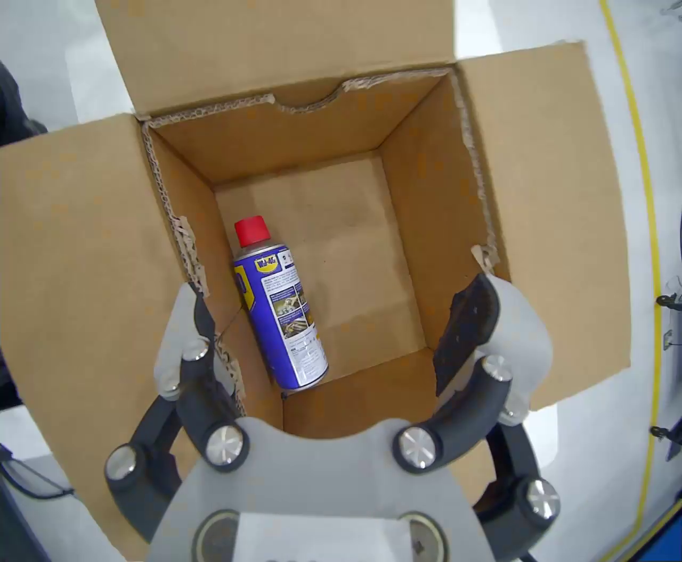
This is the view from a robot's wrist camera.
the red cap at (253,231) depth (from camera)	26.9 cm.
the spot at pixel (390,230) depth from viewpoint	34.6 cm.
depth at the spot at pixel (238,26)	14.3 cm.
